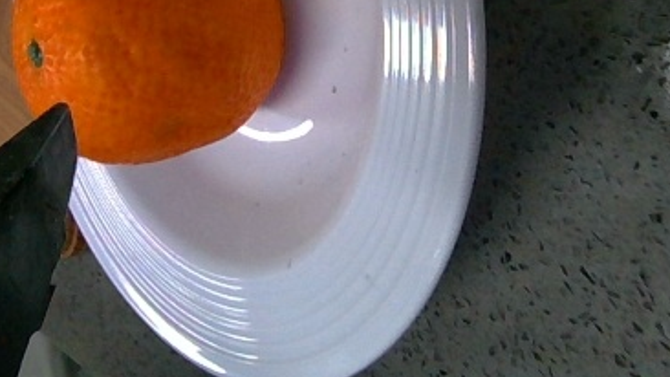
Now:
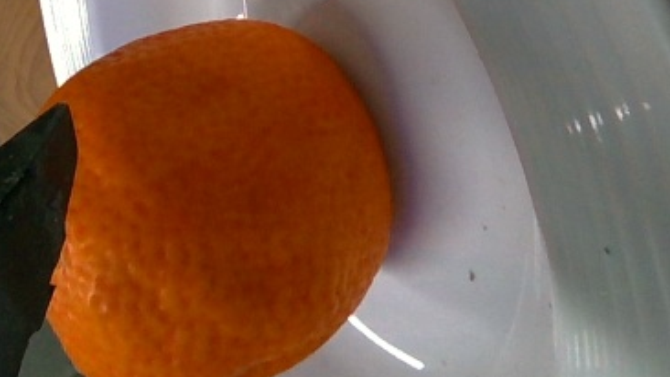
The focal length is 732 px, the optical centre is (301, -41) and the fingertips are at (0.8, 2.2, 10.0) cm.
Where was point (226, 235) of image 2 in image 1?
[178, 16]
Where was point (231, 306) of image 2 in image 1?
[176, 63]
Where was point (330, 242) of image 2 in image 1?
[243, 41]
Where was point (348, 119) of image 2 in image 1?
out of view
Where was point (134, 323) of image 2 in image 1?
[111, 65]
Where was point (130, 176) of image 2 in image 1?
out of view
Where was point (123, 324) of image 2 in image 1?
[103, 66]
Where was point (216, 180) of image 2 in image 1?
out of view
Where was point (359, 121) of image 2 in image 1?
out of view
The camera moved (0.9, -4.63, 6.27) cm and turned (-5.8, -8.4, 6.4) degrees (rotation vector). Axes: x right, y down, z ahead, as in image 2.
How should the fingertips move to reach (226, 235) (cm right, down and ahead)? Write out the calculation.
Match in image 1: (178, 16)
Lens distortion: small
Without the rotation = (178, 16) rotated by (5.8, 8.4, -6.4) degrees = (289, -51)
Disparity in y = -51 - 235 = -286 px
Pixels from centre = -51 - (-41) = -10 px
Depth = (focal length * move down - pixels from centre * move ahead) / disparity = (732 * (-4.63) - (-10) * 6.27) / (-286) = (-3389.16 - (-62.7)) / (-286) = -3326.46 / (-286) = 11.6 cm
Right of the camera = (x - centre x) * depth / focal length = (226 - 301) * 11.6 / 732 = -1.2 cm
Down from the camera = (y - centre y) * depth / focal length = (235 - (-41)) * 11.6 / 732 = 4.4 cm
From the fingertips = (right, down, depth) - fingertips = (-1.2, 4.4, 11.6) - (0.8, 2.2, 10.0) = (-2.0, 2.2, 1.6) cm
Is that point where the fingertips would close? no
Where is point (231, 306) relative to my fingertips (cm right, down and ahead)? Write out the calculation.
Match in image 1: (176, 63)
Lens distortion: small
Without the rotation = (176, 63) rotated by (5.8, 8.4, -6.4) degrees = (293, -6)
Disparity in y = -6 - 306 = -312 px
Pixels from centre = -6 - (-41) = 35 px
Depth = (focal length * move down - pixels from centre * move ahead) / disparity = (732 * (-4.63) - 35 * 6.27) / (-312) = (-3389.16 - 219.45) / (-312) = -3608.61 / (-312) = 11.6 cm
Right of the camera = (x - centre x) * depth / focal length = (231 - 301) * 11.6 / 732 = -1.1 cm
Down from the camera = (y - centre y) * depth / focal length = (306 - (-41)) * 11.6 / 732 = 5.5 cm
From the fingertips = (right, down, depth) - fingertips = (-1.1, 5.5, 11.6) - (0.8, 2.2, 10.0) = (-1.9, 3.3, 1.6) cm
Is that point where the fingertips would close? no
